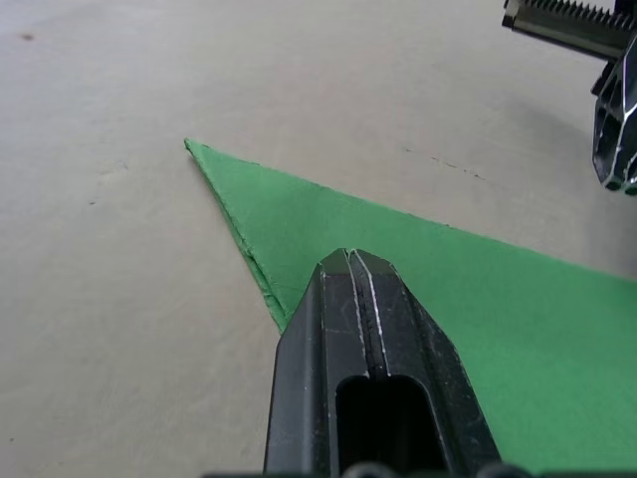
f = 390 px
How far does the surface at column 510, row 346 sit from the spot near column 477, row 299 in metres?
0.014m
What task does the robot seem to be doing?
It seems to be handling or folding a flat piece of material on a table.
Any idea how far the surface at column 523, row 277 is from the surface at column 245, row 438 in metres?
0.086m
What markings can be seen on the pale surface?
Small dark specks and scuffs
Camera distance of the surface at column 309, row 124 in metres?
0.142m
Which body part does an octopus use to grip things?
An octopus grips things with the suckers on its arms.
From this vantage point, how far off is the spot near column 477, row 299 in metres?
0.105m
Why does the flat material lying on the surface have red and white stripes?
It doesn't; it's plain green.
